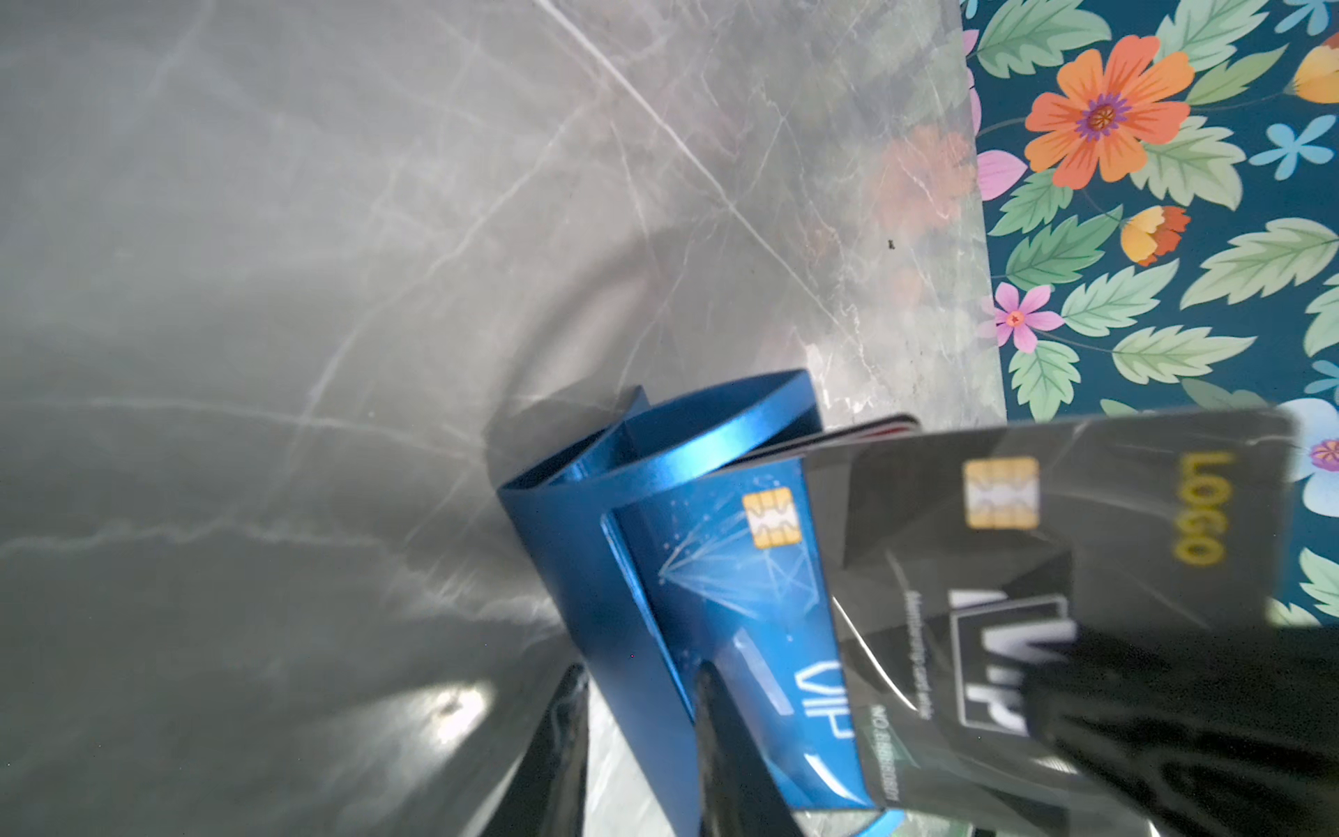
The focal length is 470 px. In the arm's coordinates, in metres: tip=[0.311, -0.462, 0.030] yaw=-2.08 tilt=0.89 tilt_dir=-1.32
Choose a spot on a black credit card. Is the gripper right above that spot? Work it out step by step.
Black credit card: at (1016, 552)
Where the gripper would land: (654, 683)
Offset right in the image ~ 0.017 m
Offset up in the image ~ 0.030 m
Image right, in the arm's axes = (cos(yaw), sin(yaw)) = (cos(-2.08), sin(-2.08)) = (-0.487, -0.873)
Image up, in the arm's axes = (-sin(yaw), cos(yaw)) = (0.873, -0.487)
Move = offset right * image right + offset up * image up = 0.017 * (-0.487, -0.873) + 0.030 * (0.873, -0.487) = (0.018, -0.029) m
Goal = tip + move = (0.311, -0.462) + (0.018, -0.029) = (0.329, -0.491) m
Length of the move = sqrt(0.018**2 + (-0.029)**2) = 0.034 m
Lined up (within 0.02 m)? 0.034 >= 0.02, so no
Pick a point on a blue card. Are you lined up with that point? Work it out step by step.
Blue card: at (745, 579)
Where the gripper would land: (654, 683)
Offset right in the image ~ 0.002 m
Offset up in the image ~ 0.023 m
Image right, in the arm's axes = (cos(yaw), sin(yaw)) = (cos(-2.08), sin(-2.08)) = (-0.487, -0.873)
Image up, in the arm's axes = (-sin(yaw), cos(yaw)) = (0.873, -0.487)
Move = offset right * image right + offset up * image up = 0.002 * (-0.487, -0.873) + 0.023 * (0.873, -0.487) = (0.019, -0.013) m
Goal = tip + move = (0.311, -0.462) + (0.019, -0.013) = (0.330, -0.475) m
Length of the move = sqrt(0.019**2 + (-0.013)**2) = 0.023 m
Lined up (within 0.02 m)? 0.023 >= 0.02, so no
